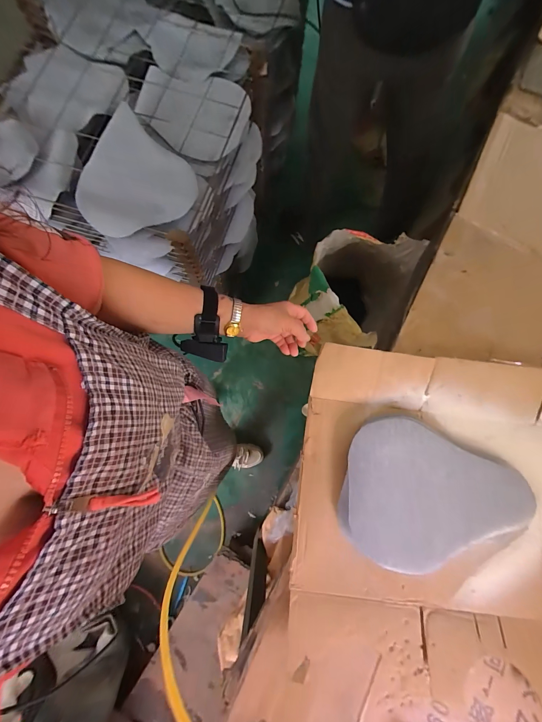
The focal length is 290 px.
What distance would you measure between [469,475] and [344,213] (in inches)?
51.80

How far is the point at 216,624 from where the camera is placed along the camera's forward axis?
1066 mm

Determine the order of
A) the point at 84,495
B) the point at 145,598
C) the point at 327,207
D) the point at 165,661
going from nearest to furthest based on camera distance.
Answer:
the point at 84,495, the point at 165,661, the point at 145,598, the point at 327,207

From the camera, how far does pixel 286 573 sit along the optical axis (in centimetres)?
57.2

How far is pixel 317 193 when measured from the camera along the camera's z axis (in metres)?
1.36

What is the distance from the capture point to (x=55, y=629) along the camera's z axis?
0.22m

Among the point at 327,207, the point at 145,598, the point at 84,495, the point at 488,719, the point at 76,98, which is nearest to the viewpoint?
the point at 84,495

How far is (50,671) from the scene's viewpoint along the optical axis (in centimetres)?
102.1

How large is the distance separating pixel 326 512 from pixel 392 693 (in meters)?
0.31

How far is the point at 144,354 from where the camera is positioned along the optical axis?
0.31 m

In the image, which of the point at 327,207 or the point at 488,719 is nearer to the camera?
the point at 488,719

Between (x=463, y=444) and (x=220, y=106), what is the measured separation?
3.300ft

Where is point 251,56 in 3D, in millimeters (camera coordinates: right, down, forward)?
(-56, -859, 825)

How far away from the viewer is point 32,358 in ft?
0.63

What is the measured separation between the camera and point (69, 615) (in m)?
0.23

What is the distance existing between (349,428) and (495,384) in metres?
0.31

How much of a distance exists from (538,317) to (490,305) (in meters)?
0.11

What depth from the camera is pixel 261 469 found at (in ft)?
4.24

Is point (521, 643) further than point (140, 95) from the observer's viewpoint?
No

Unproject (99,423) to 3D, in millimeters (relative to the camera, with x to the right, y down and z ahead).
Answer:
(-129, 47, 219)

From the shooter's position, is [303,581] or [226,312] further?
[303,581]

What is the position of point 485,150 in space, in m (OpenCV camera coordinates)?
(0.550, -0.540, 0.752)

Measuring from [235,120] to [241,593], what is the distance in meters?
1.53
